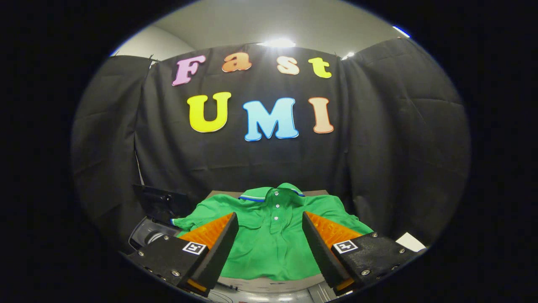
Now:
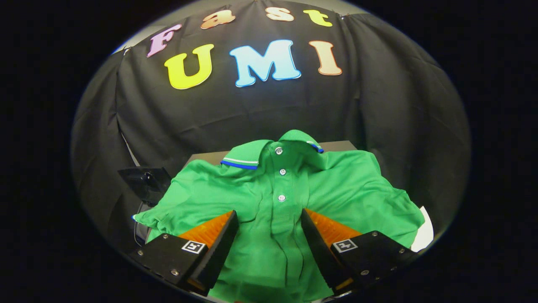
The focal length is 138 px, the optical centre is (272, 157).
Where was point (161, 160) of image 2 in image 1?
[168, 188]
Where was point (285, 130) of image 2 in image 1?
[281, 181]
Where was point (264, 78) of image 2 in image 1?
[268, 135]
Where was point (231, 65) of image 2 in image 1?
[243, 118]
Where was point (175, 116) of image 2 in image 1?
[189, 154]
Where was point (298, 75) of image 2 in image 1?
[296, 134]
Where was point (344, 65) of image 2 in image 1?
[337, 120]
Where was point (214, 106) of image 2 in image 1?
[224, 154]
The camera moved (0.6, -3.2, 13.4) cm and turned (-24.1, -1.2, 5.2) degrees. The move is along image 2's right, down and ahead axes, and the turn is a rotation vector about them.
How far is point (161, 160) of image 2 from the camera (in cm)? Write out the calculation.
Same point in image 1: (168, 188)
Lens distortion: too large to triangulate
Depth by eye ≈ 72.6 cm
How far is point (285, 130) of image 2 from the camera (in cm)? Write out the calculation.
Same point in image 1: (281, 181)
Lens distortion: small
Without the rotation = (281, 181) rotated by (24.1, 1.2, -5.2) degrees = (284, 121)
Parallax in y = 121 - 130 = -9 px, too small to triangulate
Depth by eye ≈ 79.6 cm
